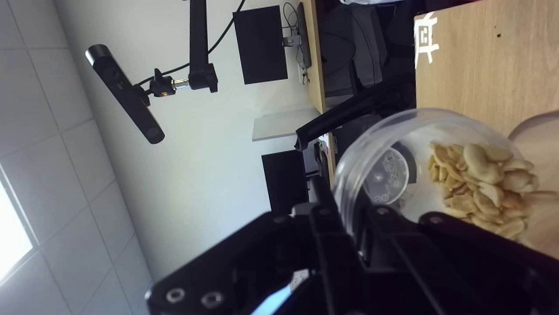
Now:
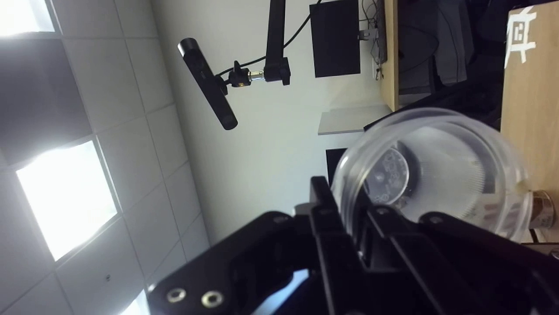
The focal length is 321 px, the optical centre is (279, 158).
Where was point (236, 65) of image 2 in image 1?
[157, 73]
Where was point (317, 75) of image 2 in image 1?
[246, 82]
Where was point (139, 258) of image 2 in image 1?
[64, 295]
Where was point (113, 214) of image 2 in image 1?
[28, 248]
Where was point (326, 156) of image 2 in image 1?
[262, 162]
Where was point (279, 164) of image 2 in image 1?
[216, 174]
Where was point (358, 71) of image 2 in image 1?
[285, 76]
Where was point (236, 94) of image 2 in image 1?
[160, 105]
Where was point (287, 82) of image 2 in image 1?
[215, 89]
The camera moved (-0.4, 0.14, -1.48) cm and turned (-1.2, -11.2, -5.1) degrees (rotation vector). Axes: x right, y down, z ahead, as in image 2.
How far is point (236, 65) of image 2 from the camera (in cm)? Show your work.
Match in image 1: (157, 73)
Lens distortion: small
Without the rotation = (157, 73) rotated by (1.2, 11.2, 5.1) degrees = (232, 63)
Disparity in x = 232 - 236 = -4 px, too small to triangulate
Depth by eye ≈ 51.5 cm
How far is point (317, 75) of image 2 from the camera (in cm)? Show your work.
Match in image 1: (246, 82)
Lens distortion: small
Without the rotation = (246, 82) rotated by (1.2, 11.2, 5.1) degrees = (316, 75)
Disparity in x = 316 - 317 = -1 px, too small to triangulate
Depth by eye ≈ 255.3 cm
